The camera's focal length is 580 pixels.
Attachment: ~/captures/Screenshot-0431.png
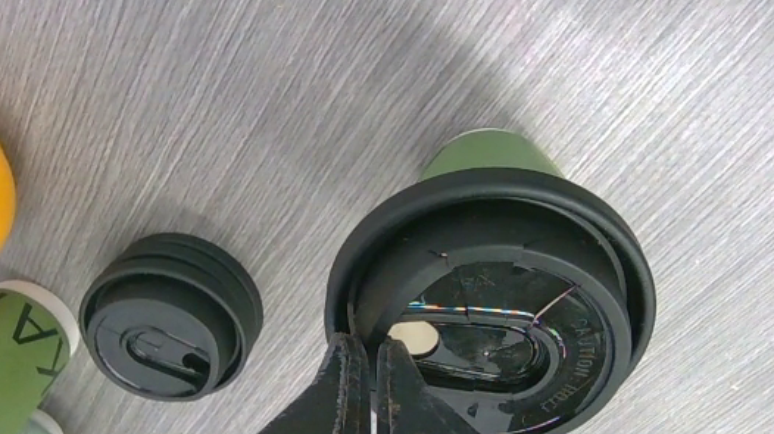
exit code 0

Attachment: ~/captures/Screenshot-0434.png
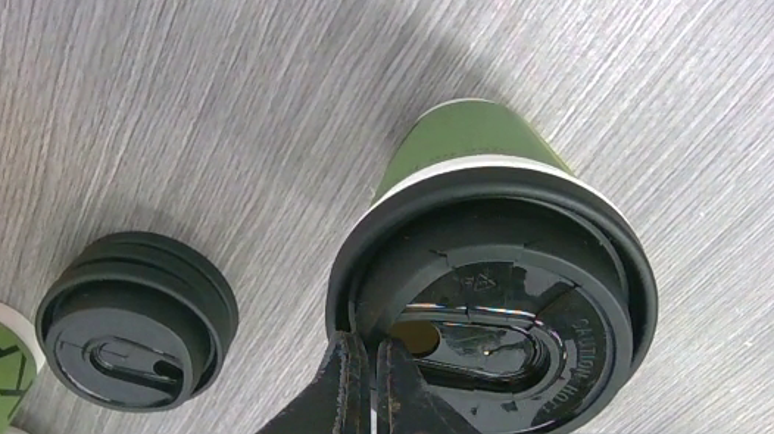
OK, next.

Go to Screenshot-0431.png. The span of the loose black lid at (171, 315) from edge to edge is 9.1 cm.
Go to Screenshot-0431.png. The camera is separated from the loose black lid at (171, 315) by 28.2 cm.
